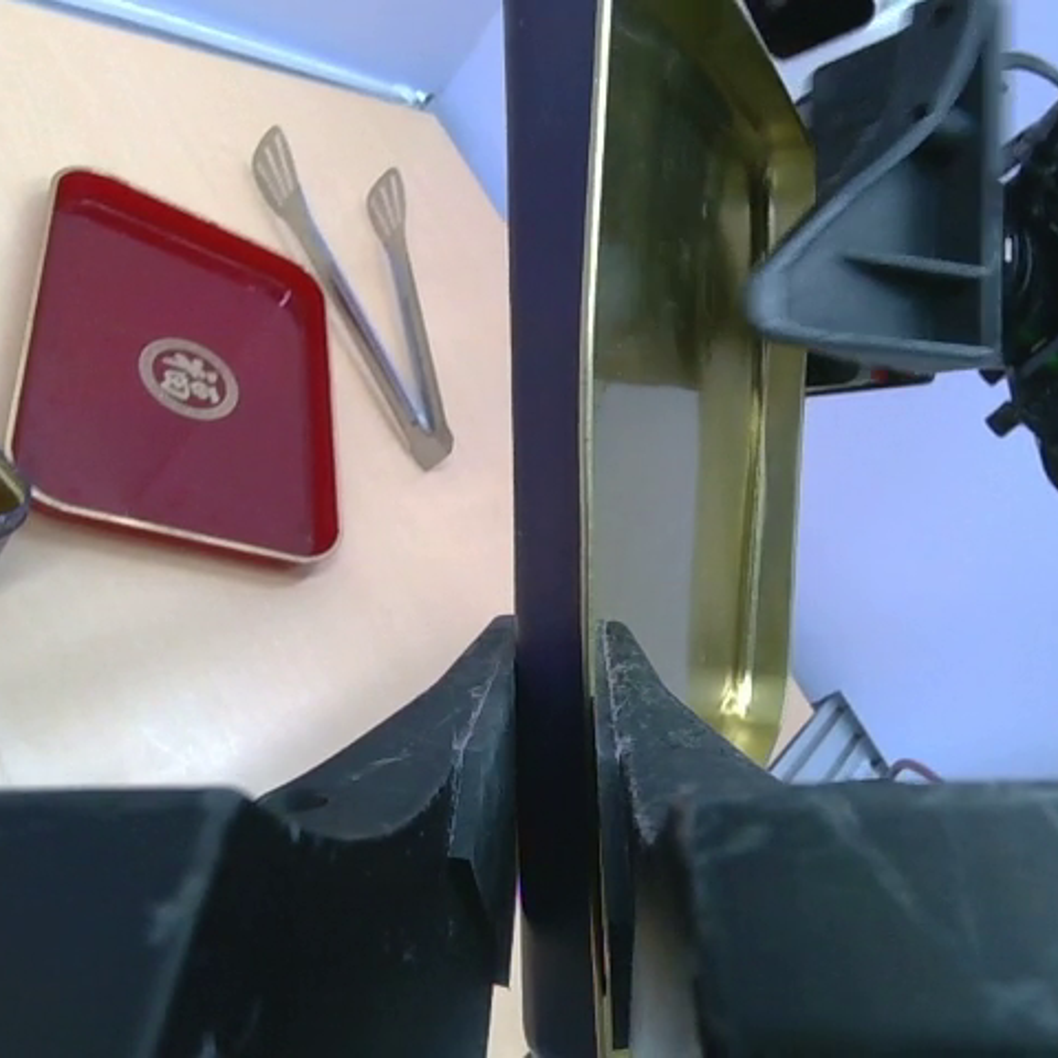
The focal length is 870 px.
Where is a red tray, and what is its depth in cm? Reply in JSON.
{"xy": [170, 417], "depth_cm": 46.7}
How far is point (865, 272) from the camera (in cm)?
21.1
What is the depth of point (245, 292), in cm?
55.4
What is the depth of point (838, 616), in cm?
79.9
